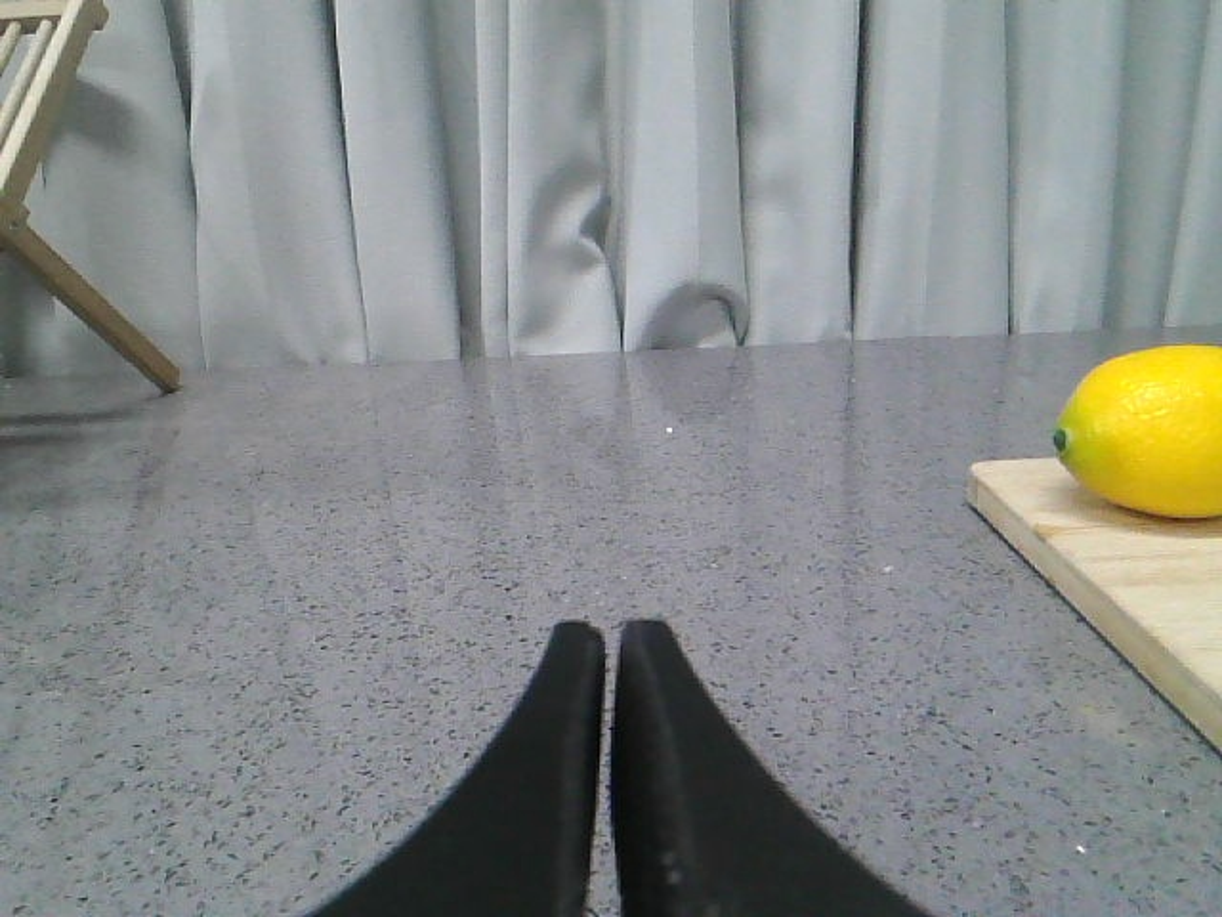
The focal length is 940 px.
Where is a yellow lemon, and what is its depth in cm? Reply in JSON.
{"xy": [1138, 428], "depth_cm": 33.2}
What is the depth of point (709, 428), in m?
0.54
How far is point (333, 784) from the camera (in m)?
0.26
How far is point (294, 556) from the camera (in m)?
0.41
